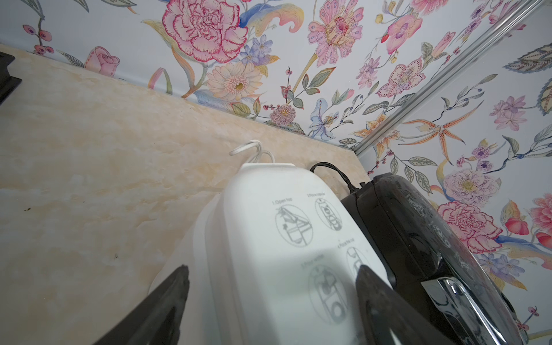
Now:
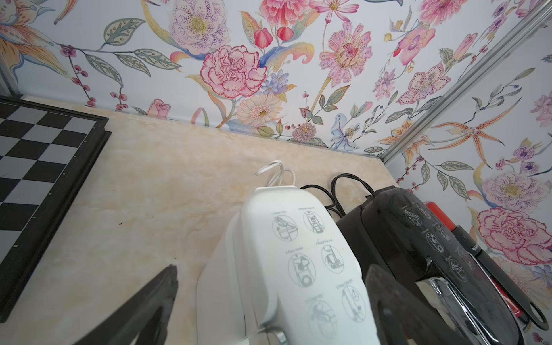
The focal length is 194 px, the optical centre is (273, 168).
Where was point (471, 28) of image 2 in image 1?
[451, 25]
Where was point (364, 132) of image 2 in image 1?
[342, 122]
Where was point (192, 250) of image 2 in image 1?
[142, 246]
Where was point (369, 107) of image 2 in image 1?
[350, 95]
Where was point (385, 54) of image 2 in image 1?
[373, 38]
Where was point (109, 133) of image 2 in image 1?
[18, 80]
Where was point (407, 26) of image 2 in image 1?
[398, 10]
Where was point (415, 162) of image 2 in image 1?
[385, 155]
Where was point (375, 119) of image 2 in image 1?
[354, 109]
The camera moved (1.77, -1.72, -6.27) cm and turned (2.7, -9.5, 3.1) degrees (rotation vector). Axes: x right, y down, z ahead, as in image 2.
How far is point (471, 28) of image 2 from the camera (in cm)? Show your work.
Match in image 1: (451, 25)
Lens distortion: small, but non-square pixels can throw off triangulation
Estimated depth ≈ 54.4 cm
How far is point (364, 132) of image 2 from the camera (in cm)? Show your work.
Match in image 1: (342, 122)
Lens distortion: small
Corrected for the turn = (342, 122) rotated by (-2.7, 9.5, -3.1) degrees = (377, 124)
Parallax in x = 377 − 364 = 13 px
Pixels from centre = 377 − 273 = 104 px
Depth = (focal length × move right − pixels from centre × move ahead) / parallax = (194 × 1.77 − 104 × (-6.27)) / 13 = (343.38 − (-652.08)) / 13 = 995.46 / 13 = 76.6 cm
